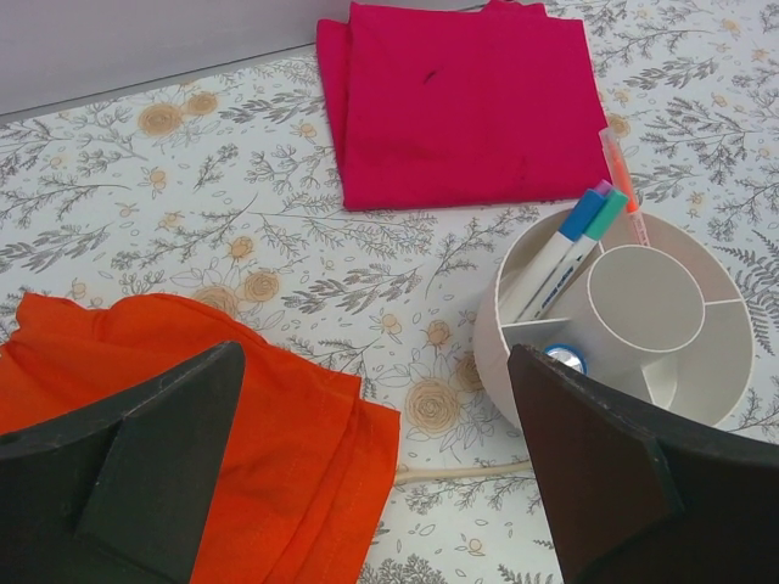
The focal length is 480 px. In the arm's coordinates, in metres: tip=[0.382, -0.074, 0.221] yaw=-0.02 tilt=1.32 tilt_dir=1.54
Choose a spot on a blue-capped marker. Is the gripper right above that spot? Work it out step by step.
Blue-capped marker: at (520, 292)
Spot straight below the gripper: (368, 442)
Error right in the picture ≈ 0.093 m
Error up in the picture ≈ 0.083 m
Picture right, in the arm's axes = (cos(yaw), sin(yaw)) = (cos(-0.02), sin(-0.02)) = (1.000, -0.020)
Picture up, in the arm's axes = (-sin(yaw), cos(yaw)) = (0.020, 1.000)
Move = error right · picture right + error up · picture up = 0.093 · (1.000, -0.020) + 0.083 · (0.020, 1.000) = (0.095, 0.081) m
Target = tip + move = (0.382, -0.074) + (0.095, 0.081) = (0.477, 0.007) m
Length of the move = √(0.095² + 0.081²) = 0.125 m
Lined up (within 0.02 m)? 0.125 ≥ 0.02, so no
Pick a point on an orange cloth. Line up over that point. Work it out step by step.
Orange cloth: at (304, 486)
Spot straight below the gripper: (368, 442)
Error right in the picture ≈ -0.036 m
Error up in the picture ≈ -0.029 m
Picture right, in the arm's axes = (cos(yaw), sin(yaw)) = (cos(-0.02), sin(-0.02)) = (1.000, -0.020)
Picture up, in the arm's axes = (-sin(yaw), cos(yaw)) = (0.020, 1.000)
Move = error right · picture right + error up · picture up = -0.036 · (1.000, -0.020) + (-0.029) · (0.020, 1.000) = (-0.037, -0.028) m
Target = tip + move = (0.382, -0.074) + (-0.037, -0.028) = (0.345, -0.102) m
Length of the move = √((-0.037)² + (-0.028)²) = 0.046 m
Lined up before moving (within 0.02 m)? 0.046 ≥ 0.02, so no
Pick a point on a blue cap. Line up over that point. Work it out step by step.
Blue cap: at (582, 213)
Spot straight below the gripper: (368, 442)
Error right in the picture ≈ 0.121 m
Error up in the picture ≈ 0.114 m
Picture right, in the arm's axes = (cos(yaw), sin(yaw)) = (cos(-0.02), sin(-0.02)) = (1.000, -0.020)
Picture up, in the arm's axes = (-sin(yaw), cos(yaw)) = (0.020, 1.000)
Move = error right · picture right + error up · picture up = 0.121 · (1.000, -0.020) + 0.114 · (0.020, 1.000) = (0.123, 0.112) m
Target = tip + move = (0.382, -0.074) + (0.123, 0.112) = (0.505, 0.038) m
Length of the move = √(0.123² + 0.112²) = 0.166 m
Lined up before moving (within 0.02 m)? 0.166 ≥ 0.02, so no
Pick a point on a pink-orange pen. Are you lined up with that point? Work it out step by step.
Pink-orange pen: at (615, 158)
Spot straight below the gripper: (368, 442)
Error right in the picture ≈ 0.139 m
Error up in the picture ≈ 0.143 m
Picture right, in the arm's axes = (cos(yaw), sin(yaw)) = (cos(-0.02), sin(-0.02)) = (1.000, -0.020)
Picture up, in the arm's axes = (-sin(yaw), cos(yaw)) = (0.020, 1.000)
Move = error right · picture right + error up · picture up = 0.139 · (1.000, -0.020) + 0.143 · (0.020, 1.000) = (0.142, 0.140) m
Target = tip + move = (0.382, -0.074) + (0.142, 0.140) = (0.524, 0.066) m
Length of the move = √(0.142² + 0.140²) = 0.199 m
Lined up (within 0.02 m)? 0.199 ≥ 0.02, so no
